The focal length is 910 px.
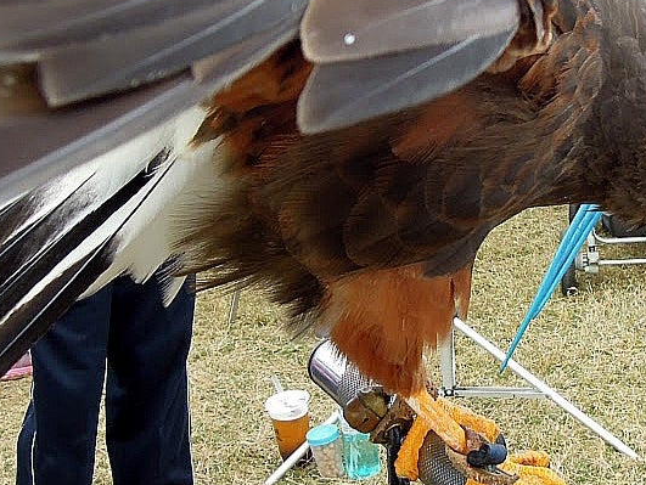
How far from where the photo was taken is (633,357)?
393cm

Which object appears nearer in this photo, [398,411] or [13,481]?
[398,411]

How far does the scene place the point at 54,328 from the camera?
2.40 m

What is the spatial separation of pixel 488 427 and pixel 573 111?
715 millimetres

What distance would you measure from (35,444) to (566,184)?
1727mm

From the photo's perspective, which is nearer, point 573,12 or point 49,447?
point 573,12

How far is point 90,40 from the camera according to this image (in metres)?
0.78

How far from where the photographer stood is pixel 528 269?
196 inches

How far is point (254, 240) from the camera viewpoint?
1490 millimetres

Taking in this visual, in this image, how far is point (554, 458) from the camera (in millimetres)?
3273

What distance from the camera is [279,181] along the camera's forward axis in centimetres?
132

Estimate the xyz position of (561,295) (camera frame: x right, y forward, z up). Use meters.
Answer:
(1.22, 4.59, -0.27)

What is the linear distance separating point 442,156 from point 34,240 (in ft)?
1.85

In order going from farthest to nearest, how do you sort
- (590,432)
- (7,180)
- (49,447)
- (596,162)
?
1. (590,432)
2. (49,447)
3. (596,162)
4. (7,180)

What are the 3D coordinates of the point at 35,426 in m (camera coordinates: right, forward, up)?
(-0.78, 2.62, -0.50)

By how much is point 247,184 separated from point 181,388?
160cm

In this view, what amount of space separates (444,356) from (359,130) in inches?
45.5

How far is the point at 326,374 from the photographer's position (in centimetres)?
188

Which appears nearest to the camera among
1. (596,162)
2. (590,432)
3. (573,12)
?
(573,12)

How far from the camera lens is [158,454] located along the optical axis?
2.88 m

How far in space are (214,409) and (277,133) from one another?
2.76m

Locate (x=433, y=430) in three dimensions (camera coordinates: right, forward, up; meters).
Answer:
(0.21, 1.69, -0.34)

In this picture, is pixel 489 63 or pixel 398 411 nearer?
pixel 489 63
